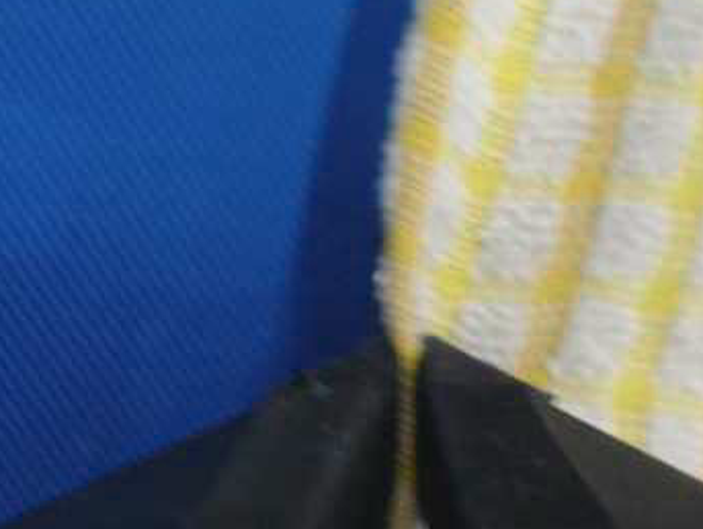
The depth of the point at (599, 378) is 16 centimetres.
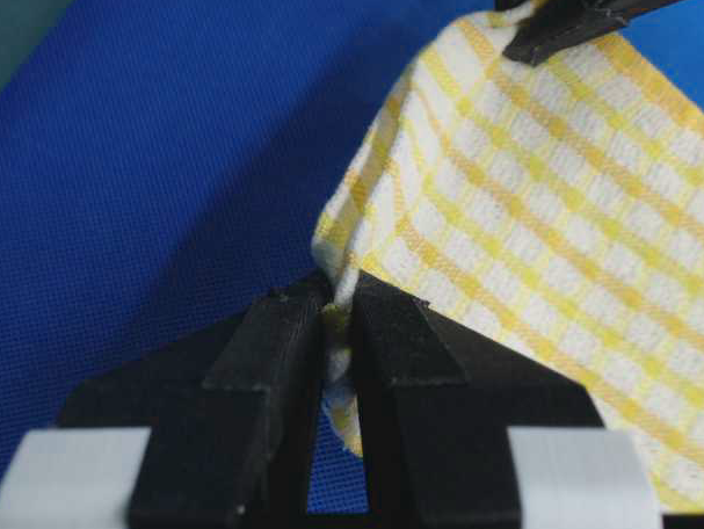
The depth of the point at (666, 292) is 20 centimetres.
